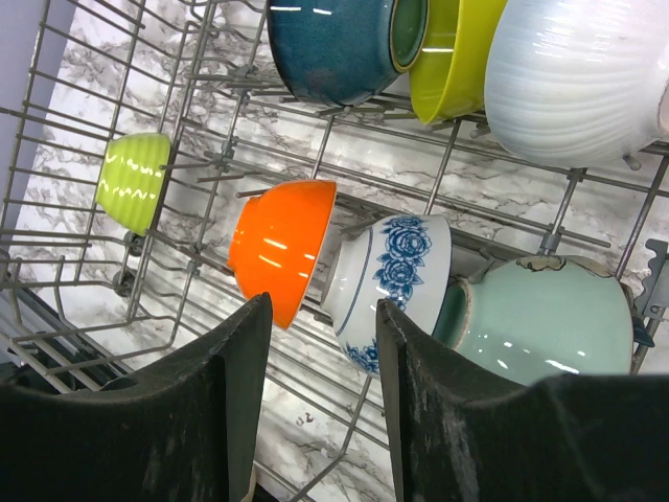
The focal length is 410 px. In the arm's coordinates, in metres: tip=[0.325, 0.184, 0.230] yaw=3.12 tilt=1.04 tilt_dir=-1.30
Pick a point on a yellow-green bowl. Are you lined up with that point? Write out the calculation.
Yellow-green bowl: pixel (131, 178)
Where the gripper would land if lowered straight down: (448, 300)
Error right in the picture ≈ -0.253 m
Error up in the picture ≈ 0.113 m
Picture right, in the arm's axes = (cos(yaw), sin(yaw)) = (cos(3.12), sin(3.12)) = (-1.000, 0.022)
Picture up, in the arm's axes = (-sin(yaw), cos(yaw)) = (-0.022, -1.000)
Move = error right * picture right + error up * picture up = -0.253 * (-1.000, 0.022) + 0.113 * (-0.022, -1.000) = (0.251, -0.119) m
Target = tip + move = (0.325, 0.184) + (0.251, -0.119) = (0.576, 0.065) m
Length of the move = sqrt(0.251^2 + (-0.119)^2) = 0.278 m
Lined up (within 0.02 m)? 0.278 >= 0.02, so no
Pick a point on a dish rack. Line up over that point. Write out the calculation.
Dish rack: pixel (266, 162)
Where the gripper would land if lowered straight down: (448, 300)
Error right in the picture ≈ -0.183 m
Error up in the picture ≈ 0.146 m
Picture right, in the arm's axes = (cos(yaw), sin(yaw)) = (cos(3.12), sin(3.12)) = (-1.000, 0.022)
Picture up, in the arm's axes = (-sin(yaw), cos(yaw)) = (-0.022, -1.000)
Move = error right * picture right + error up * picture up = -0.183 * (-1.000, 0.022) + 0.146 * (-0.022, -1.000) = (0.180, -0.150) m
Target = tip + move = (0.325, 0.184) + (0.180, -0.150) = (0.505, 0.034) m
Length of the move = sqrt(0.180^2 + (-0.150)^2) = 0.234 m
Lined up before the move (within 0.02 m)? 0.234 >= 0.02, so no
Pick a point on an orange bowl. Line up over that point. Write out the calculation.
Orange bowl: pixel (282, 225)
Where the gripper would land if lowered straight down: (448, 300)
Error right in the picture ≈ -0.078 m
Error up in the picture ≈ 0.051 m
Picture right, in the arm's axes = (cos(yaw), sin(yaw)) = (cos(3.12), sin(3.12)) = (-1.000, 0.022)
Picture up, in the arm's axes = (-sin(yaw), cos(yaw)) = (-0.022, -1.000)
Move = error right * picture right + error up * picture up = -0.078 * (-1.000, 0.022) + 0.051 * (-0.022, -1.000) = (0.077, -0.053) m
Target = tip + move = (0.325, 0.184) + (0.077, -0.053) = (0.402, 0.131) m
Length of the move = sqrt(0.077^2 + (-0.053)^2) = 0.093 m
Lined up before the move (within 0.02 m)? 0.093 >= 0.02, so no
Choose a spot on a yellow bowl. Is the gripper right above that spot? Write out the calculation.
Yellow bowl: pixel (435, 72)
Where the gripper would land if lowered straight down: (448, 300)
Error right in the picture ≈ 0.013 m (measured in the arm's xy plane; from this camera angle, the point appears left of the landing spot)
Error up in the picture ≈ 0.160 m
Picture right, in the arm's axes = (cos(yaw), sin(yaw)) = (cos(3.12), sin(3.12)) = (-1.000, 0.022)
Picture up, in the arm's axes = (-sin(yaw), cos(yaw)) = (-0.022, -1.000)
Move = error right * picture right + error up * picture up = 0.013 * (-1.000, 0.022) + 0.160 * (-0.022, -1.000) = (-0.017, -0.160) m
Target = tip + move = (0.325, 0.184) + (-0.017, -0.160) = (0.308, 0.024) m
Length of the move = sqrt((-0.017)^2 + (-0.160)^2) = 0.161 m
Lined up (within 0.02 m)? 0.161 >= 0.02, so no
